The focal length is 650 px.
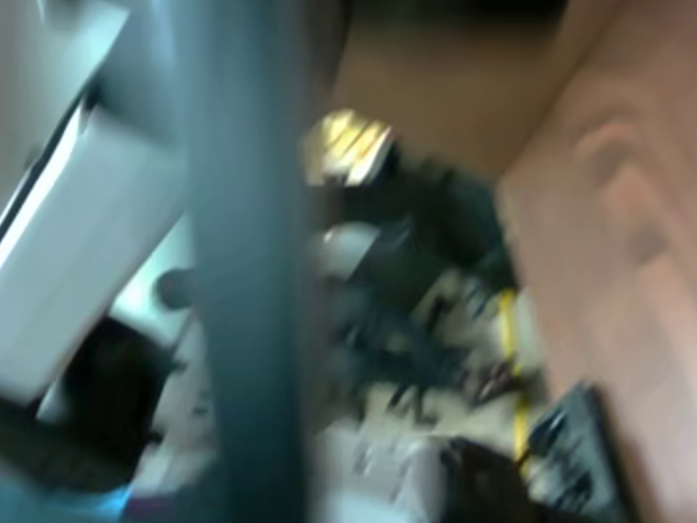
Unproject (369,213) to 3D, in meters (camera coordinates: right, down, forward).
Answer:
(0.048, -0.115, 1.524)

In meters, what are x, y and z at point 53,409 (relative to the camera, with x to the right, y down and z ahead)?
(-0.154, 0.077, 0.339)

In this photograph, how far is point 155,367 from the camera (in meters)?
0.388

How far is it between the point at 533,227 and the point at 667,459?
0.347 meters

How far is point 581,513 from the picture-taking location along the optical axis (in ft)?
1.610

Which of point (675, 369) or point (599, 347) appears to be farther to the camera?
point (599, 347)

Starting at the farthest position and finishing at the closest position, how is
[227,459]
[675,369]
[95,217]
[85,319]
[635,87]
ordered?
[635,87] → [675,369] → [85,319] → [95,217] → [227,459]

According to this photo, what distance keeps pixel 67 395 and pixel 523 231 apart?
0.595 m

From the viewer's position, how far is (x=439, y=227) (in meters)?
1.608

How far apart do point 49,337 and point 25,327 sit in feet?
0.039

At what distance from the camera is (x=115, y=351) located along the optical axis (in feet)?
1.236

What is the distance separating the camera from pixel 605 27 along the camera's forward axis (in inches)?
30.01

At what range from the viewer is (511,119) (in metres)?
0.850

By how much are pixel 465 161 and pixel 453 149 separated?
2.6cm

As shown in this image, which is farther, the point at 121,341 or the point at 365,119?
the point at 365,119

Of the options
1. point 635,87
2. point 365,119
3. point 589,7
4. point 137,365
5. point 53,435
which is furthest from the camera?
point 365,119

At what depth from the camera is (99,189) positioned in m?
0.249

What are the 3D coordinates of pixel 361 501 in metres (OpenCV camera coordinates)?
(0.008, 0.146, 0.404)

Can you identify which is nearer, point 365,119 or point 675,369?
point 675,369

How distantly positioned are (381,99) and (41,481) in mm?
632

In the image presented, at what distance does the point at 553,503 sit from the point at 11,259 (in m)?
0.450

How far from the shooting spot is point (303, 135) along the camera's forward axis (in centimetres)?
8.5

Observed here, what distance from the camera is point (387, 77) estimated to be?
2.702 ft
